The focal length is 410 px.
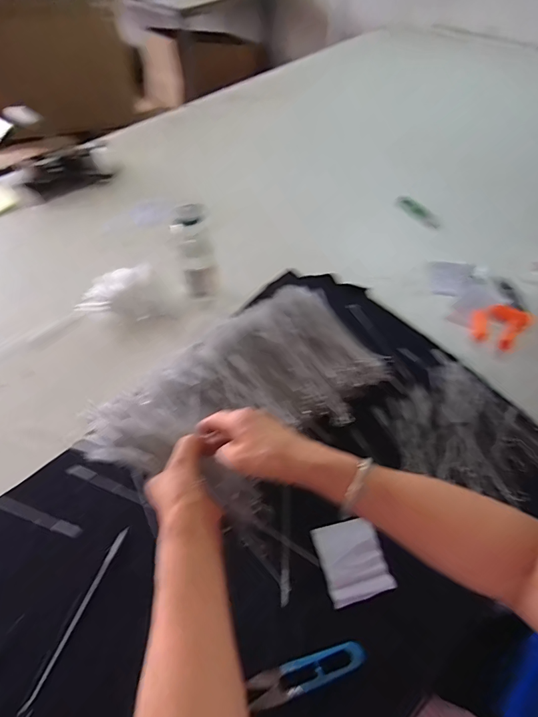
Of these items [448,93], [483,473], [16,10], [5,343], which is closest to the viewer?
[483,473]

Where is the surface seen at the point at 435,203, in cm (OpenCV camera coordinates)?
(53.0, -49.2, 132.0)

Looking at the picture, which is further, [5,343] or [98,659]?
[5,343]

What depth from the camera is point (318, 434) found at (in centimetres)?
53.5

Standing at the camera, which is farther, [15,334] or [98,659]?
[15,334]

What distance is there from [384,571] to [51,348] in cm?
55.2

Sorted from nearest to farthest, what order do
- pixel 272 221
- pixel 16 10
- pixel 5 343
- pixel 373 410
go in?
pixel 373 410, pixel 5 343, pixel 272 221, pixel 16 10

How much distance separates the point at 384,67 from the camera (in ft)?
4.00

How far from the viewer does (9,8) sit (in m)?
1.38

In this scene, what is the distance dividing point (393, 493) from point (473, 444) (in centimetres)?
21.8

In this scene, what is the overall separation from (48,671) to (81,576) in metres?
0.08

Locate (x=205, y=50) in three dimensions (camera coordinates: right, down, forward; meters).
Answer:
(-0.283, -1.365, 1.839)

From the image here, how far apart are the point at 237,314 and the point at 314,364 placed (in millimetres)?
133

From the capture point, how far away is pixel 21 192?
872mm

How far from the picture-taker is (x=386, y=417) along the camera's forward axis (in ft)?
1.82

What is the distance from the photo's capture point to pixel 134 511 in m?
0.49

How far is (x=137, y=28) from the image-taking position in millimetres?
1584

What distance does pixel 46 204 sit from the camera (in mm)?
881

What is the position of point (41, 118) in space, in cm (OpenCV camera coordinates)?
(-88.4, -93.4, 161.4)

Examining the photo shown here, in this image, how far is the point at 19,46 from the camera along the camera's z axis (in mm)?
1469

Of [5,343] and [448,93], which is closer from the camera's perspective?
[5,343]

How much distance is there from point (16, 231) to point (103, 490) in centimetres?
61.9

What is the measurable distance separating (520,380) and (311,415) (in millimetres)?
316
